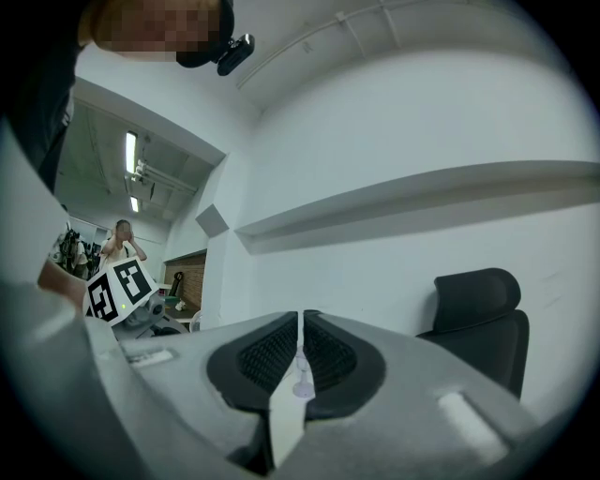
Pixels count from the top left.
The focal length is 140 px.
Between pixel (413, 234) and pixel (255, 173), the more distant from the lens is pixel (255, 173).
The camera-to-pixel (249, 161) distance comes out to 110cm.
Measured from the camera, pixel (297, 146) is 75cm away.
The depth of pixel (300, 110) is 89cm.
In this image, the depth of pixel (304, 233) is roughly 76cm.
